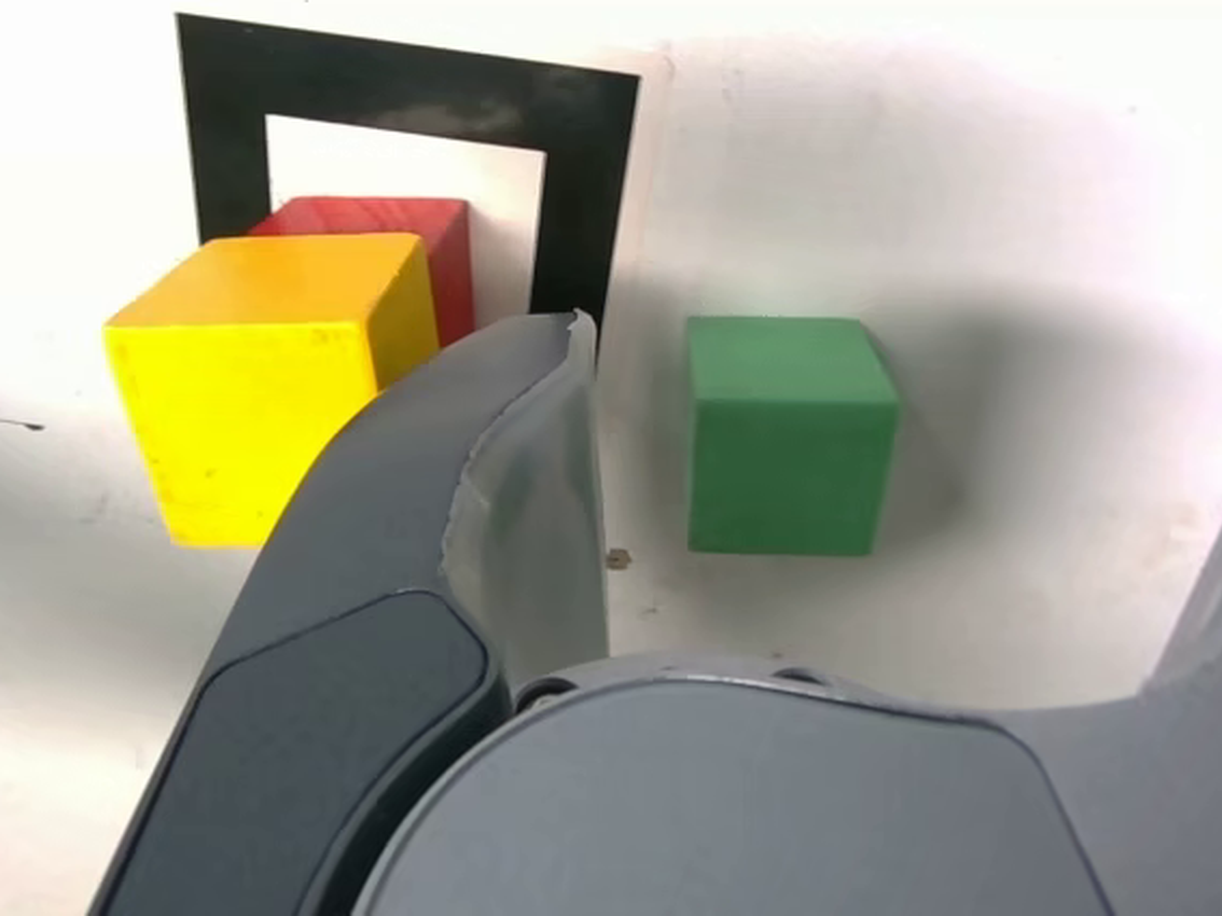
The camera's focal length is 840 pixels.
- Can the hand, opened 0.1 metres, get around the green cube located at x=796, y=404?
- Yes
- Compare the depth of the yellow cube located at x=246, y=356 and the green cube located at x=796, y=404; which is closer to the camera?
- The yellow cube
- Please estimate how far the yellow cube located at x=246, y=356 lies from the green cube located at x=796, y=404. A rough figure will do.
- 4 inches
